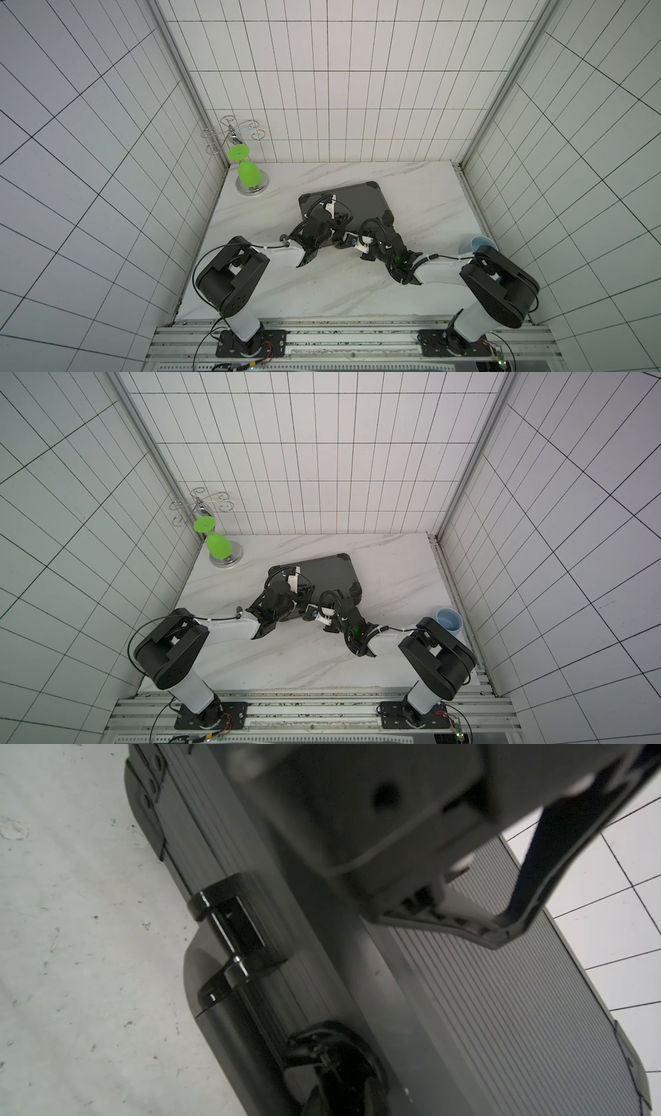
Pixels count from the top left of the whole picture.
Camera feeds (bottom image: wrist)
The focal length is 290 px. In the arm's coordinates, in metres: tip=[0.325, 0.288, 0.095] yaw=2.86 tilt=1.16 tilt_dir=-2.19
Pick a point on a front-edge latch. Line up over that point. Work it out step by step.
Front-edge latch: pixel (328, 1044)
Spot straight below the gripper: (349, 1097)
Error right in the image ≈ -0.012 m
Error up in the image ≈ 0.013 m
Image right, in the arm's axes = (cos(yaw), sin(yaw)) = (cos(2.86), sin(2.86)) = (-0.961, 0.278)
Image up, in the arm's axes = (-sin(yaw), cos(yaw)) = (-0.278, -0.961)
Move = error right × image right + error up × image up = -0.012 × (-0.961, 0.278) + 0.013 × (-0.278, -0.961) = (0.008, -0.016) m
New position = tip + move = (0.325, 0.288) + (0.008, -0.016) = (0.333, 0.272) m
Distance to move = √(0.008² + (-0.016)²) = 0.018 m
Already lined up (within 0.02 m)? 0.018 < 0.02, so yes
